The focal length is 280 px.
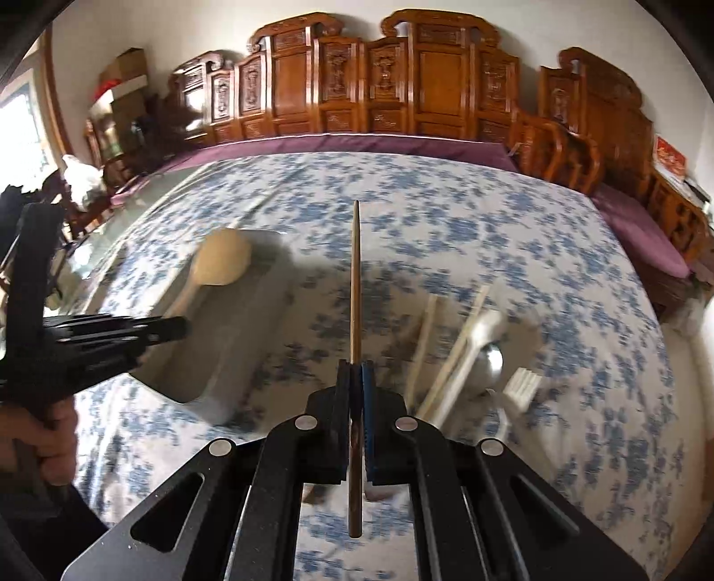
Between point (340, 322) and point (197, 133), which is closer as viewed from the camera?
point (340, 322)

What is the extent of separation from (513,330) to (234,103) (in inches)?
64.34

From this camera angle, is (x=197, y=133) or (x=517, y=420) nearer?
(x=517, y=420)

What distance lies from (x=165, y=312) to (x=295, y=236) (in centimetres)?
20.3

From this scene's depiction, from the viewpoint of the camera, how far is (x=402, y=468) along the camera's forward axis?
66 millimetres

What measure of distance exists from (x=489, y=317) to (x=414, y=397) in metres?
0.100

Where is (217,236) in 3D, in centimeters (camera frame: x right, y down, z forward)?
(-16.3, -7.7, 28.8)

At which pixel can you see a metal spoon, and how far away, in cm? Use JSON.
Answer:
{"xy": [491, 360], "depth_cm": 21.2}

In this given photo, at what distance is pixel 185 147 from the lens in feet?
4.337

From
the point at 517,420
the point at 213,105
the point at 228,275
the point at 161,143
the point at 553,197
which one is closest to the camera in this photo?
the point at 517,420

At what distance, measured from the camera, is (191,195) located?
532mm

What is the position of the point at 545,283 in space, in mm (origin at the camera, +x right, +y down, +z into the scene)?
(241, -23, 287)

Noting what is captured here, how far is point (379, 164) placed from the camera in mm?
525

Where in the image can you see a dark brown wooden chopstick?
[356, 286]

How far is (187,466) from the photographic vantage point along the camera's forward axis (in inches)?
2.12

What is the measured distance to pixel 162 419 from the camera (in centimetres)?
20.6

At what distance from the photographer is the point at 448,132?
0.975m

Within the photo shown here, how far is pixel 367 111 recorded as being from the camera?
101.4 cm

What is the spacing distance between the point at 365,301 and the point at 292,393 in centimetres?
12.1
